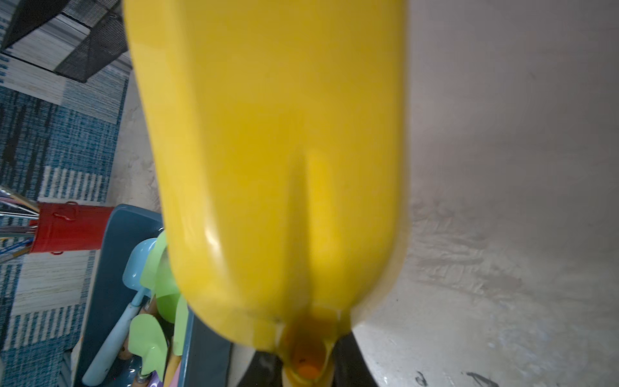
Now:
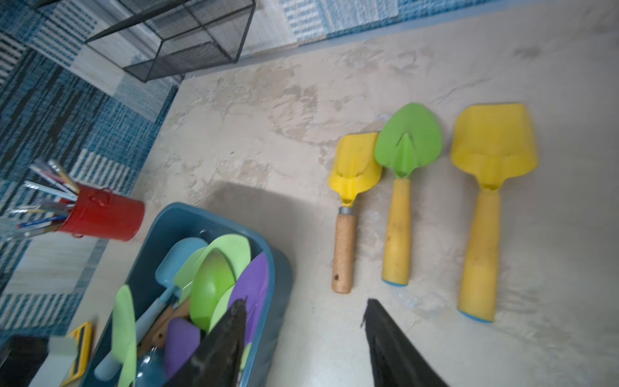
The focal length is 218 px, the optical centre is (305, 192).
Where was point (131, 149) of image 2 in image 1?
[98, 156]
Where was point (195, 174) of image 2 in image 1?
[152, 170]
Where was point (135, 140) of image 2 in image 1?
[100, 147]
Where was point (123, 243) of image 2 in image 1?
hidden
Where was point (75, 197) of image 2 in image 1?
[38, 217]
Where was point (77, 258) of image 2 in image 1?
[74, 272]
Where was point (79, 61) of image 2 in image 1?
[12, 74]
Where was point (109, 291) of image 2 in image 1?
hidden
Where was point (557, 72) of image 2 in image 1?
out of view
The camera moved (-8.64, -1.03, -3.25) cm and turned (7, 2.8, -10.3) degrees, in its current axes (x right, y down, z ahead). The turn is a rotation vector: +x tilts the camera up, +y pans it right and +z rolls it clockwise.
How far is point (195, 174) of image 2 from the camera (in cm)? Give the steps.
In image 1: (152, 170)
Lens distortion: small
Without the rotation = (152, 170) rotated by (-7, -2.8, 10.3) degrees = (142, 168)
Disparity in x = 142 - 195 = -53 px
Pixels from centre = 142 - 305 = -163 px
Depth = (focal length * move right - pixels from centre * move ahead) / disparity = (218 * (-8.64) - (-163) * (-3.25)) / (-53) = (-1883.52 - 529.75) / (-53) = -2413.27 / (-53) = 45.5 cm
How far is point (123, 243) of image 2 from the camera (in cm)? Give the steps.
In image 1: hidden, so can't triangulate
Depth by eye ≈ 49.3 cm
